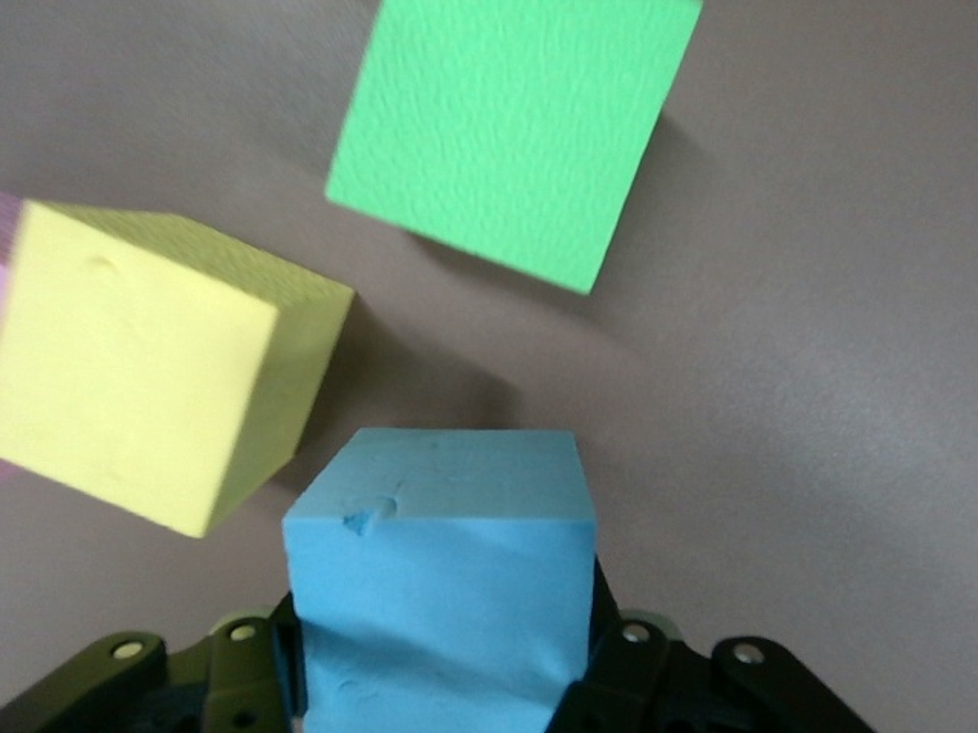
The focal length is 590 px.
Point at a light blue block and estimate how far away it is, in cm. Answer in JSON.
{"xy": [436, 588], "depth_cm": 11.3}
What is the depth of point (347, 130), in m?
0.12
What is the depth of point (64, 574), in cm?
21.3
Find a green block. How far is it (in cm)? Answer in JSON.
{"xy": [512, 130], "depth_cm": 11.9}
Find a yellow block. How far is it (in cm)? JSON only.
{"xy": [155, 359], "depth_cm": 13.5}
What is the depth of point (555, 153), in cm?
12.0
